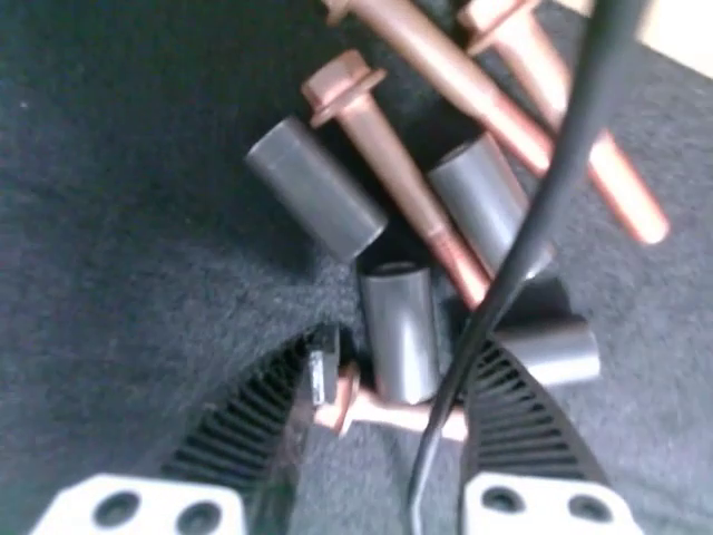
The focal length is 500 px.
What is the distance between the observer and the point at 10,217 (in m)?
0.135

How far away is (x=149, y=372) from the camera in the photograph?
146 mm

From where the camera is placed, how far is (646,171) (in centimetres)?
12.7

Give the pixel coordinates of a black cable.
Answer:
[524, 256]

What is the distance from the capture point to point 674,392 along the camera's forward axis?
0.141 m

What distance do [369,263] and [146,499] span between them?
3.16 inches

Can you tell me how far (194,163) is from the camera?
0.131 metres

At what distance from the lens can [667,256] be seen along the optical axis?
13.2 centimetres

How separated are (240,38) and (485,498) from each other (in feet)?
0.374

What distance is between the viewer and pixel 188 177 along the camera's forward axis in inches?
5.20

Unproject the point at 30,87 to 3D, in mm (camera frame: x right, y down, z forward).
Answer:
(-86, -46, 127)

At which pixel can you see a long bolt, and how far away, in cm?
(447, 74), 11.6 cm

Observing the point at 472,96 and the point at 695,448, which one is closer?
the point at 472,96

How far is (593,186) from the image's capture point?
0.128m

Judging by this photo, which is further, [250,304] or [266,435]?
[250,304]

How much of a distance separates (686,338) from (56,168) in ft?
0.572

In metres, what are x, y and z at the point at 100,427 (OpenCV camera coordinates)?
(-0.080, 0.048, 0.151)

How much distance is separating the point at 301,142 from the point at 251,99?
2.3cm

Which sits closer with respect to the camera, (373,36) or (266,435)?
(266,435)
